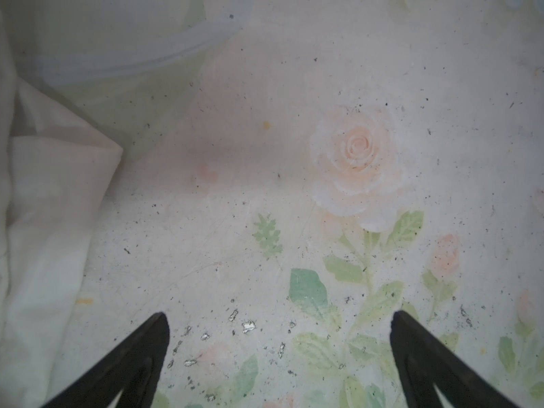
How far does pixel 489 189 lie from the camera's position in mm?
255

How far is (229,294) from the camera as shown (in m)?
0.182

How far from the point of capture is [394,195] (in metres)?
0.219

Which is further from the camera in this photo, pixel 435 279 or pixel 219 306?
pixel 435 279

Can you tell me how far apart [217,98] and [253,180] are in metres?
0.063

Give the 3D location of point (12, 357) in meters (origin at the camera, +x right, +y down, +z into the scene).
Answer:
(-0.158, 0.088, 0.150)

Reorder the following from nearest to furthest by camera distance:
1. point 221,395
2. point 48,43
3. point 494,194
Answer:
point 48,43
point 221,395
point 494,194

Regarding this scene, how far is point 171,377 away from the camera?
0.175 m

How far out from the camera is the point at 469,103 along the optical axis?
24.0cm

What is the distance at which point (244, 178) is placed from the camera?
18.0 centimetres

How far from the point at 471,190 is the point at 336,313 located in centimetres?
20.1

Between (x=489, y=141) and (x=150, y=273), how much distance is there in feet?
1.192

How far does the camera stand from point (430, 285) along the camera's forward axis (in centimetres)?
23.8

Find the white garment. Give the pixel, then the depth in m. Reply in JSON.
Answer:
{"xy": [16, 211], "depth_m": 0.145}

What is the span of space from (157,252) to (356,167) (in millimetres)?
175

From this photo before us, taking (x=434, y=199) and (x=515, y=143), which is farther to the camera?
(x=515, y=143)

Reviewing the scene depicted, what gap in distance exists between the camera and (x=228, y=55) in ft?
0.565

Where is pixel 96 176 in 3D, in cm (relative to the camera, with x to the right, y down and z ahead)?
(-11.5, -1.7, 15.5)
